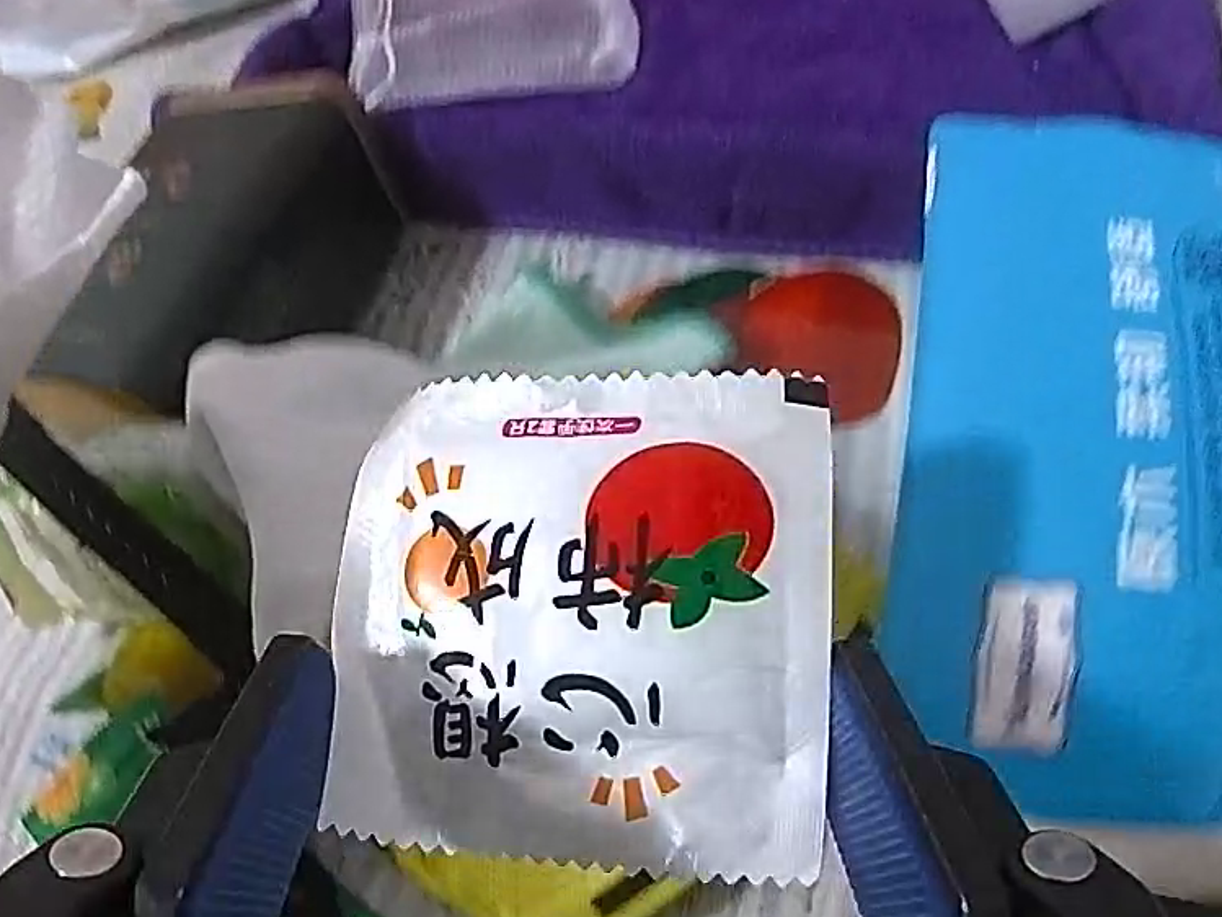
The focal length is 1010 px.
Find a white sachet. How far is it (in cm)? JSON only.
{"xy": [594, 624], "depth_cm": 11.5}
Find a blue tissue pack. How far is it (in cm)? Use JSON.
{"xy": [1124, 469], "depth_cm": 14.9}
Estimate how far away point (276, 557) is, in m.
0.198
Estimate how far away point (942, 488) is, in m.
0.161
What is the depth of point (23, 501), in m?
0.232
